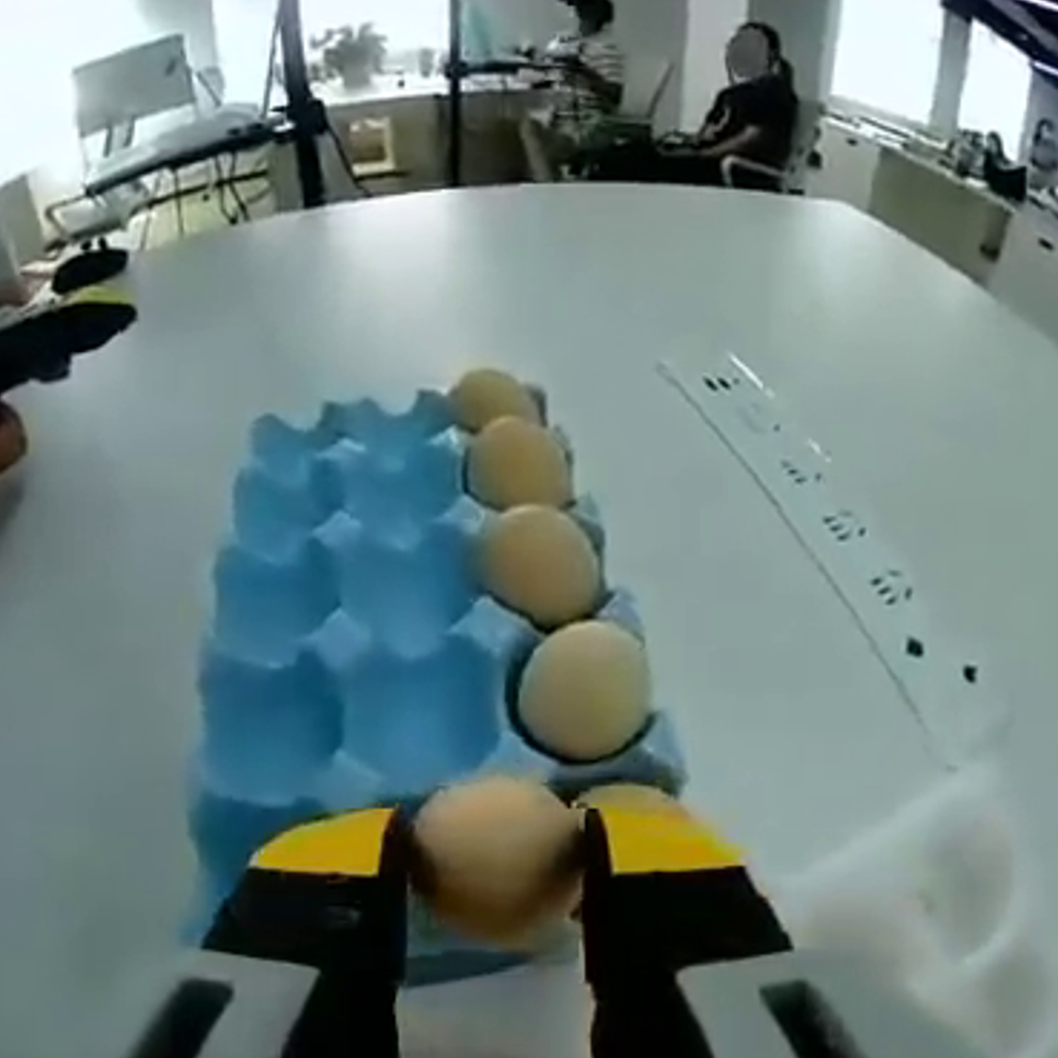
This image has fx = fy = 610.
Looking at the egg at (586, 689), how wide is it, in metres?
0.038 m
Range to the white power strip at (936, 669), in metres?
0.210 m
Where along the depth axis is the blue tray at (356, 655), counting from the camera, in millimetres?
180 mm
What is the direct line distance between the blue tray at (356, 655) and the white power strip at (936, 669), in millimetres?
239 mm
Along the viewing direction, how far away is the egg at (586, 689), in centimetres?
16.4 cm
